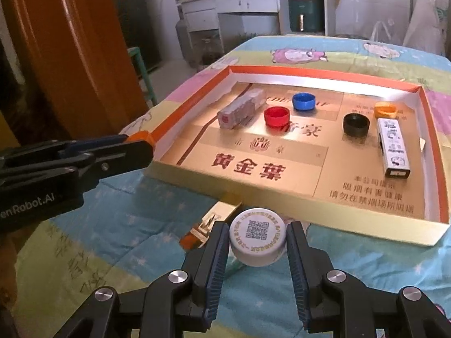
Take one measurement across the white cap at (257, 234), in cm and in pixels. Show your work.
Physical size: about 3.1 cm
Edges: (257, 208), (257, 267)
Size in the image = 267 - 208 = 59 px
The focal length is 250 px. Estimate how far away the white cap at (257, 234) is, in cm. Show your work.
Distance = focal length * physical size / size in the image = 250 * 3.1 / 59 = 13.1 cm
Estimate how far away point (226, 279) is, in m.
0.168
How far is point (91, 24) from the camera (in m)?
0.243
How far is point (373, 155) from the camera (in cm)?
23.6
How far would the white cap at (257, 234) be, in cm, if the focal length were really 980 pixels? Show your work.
Distance = focal length * physical size / size in the image = 980 * 3.1 / 59 = 51.5 cm
